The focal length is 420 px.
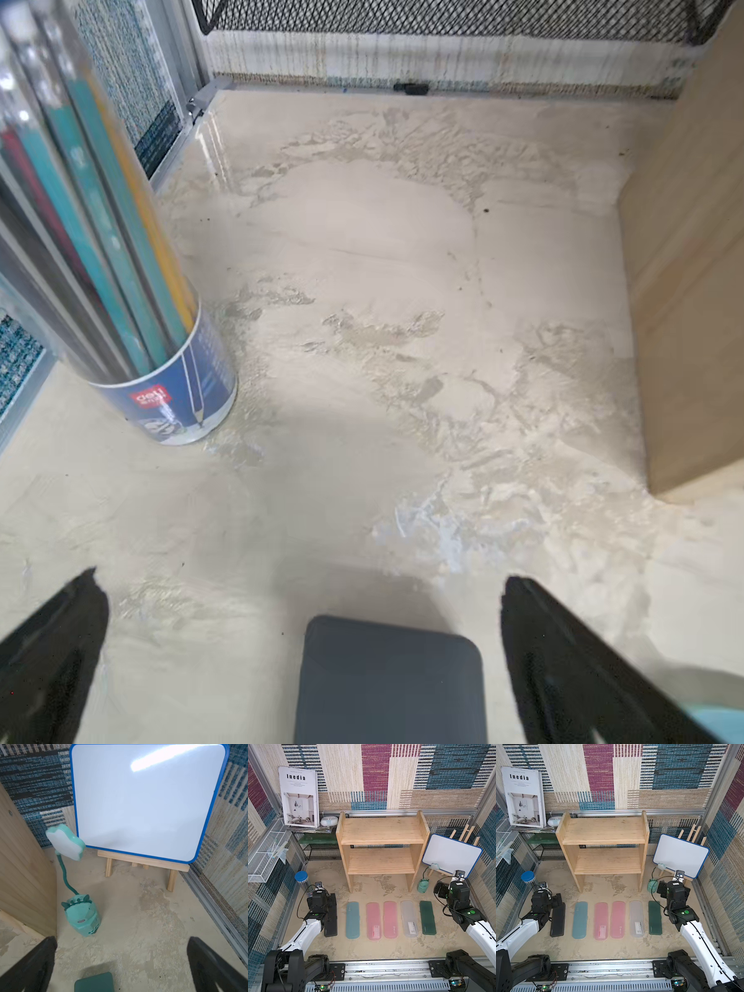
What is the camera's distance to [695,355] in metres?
0.207

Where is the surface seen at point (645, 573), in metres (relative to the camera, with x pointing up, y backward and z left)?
(-0.082, -0.205, -0.116)

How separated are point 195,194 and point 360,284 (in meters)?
0.167

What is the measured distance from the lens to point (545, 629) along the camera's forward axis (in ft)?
0.292

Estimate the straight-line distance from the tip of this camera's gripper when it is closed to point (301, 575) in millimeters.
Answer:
111

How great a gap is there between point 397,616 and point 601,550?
96mm

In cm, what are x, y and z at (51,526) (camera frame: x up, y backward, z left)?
(-7.7, -19.9, 17.1)

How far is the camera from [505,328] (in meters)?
0.265

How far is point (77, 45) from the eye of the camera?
95 millimetres

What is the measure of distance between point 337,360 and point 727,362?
17.2 centimetres

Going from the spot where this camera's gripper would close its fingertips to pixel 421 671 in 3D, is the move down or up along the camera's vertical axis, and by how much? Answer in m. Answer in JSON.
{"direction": "down", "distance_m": 0.063}

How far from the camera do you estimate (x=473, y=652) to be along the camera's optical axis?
177 millimetres

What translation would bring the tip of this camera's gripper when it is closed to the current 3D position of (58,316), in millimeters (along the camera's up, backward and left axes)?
(66, -30, 90)

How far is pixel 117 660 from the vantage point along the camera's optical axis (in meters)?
0.175

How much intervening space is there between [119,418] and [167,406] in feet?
0.223

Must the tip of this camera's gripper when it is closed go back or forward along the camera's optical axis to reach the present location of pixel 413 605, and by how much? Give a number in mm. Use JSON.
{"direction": "forward", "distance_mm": 98}

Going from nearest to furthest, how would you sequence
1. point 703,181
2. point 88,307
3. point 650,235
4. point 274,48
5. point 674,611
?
1. point 88,307
2. point 674,611
3. point 703,181
4. point 650,235
5. point 274,48

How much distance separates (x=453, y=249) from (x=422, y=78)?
208 millimetres

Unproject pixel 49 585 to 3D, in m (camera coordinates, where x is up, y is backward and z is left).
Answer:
(-0.100, -0.187, 0.160)

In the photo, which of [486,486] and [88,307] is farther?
[486,486]

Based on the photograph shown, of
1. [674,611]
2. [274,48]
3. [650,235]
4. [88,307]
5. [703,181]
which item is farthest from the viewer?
[274,48]

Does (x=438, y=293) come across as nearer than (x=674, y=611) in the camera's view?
No

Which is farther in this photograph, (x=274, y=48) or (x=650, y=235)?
(x=274, y=48)

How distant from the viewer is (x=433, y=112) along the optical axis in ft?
1.223

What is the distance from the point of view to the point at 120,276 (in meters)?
0.130

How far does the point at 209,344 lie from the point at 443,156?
25.3 centimetres

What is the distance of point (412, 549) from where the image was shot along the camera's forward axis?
204 millimetres
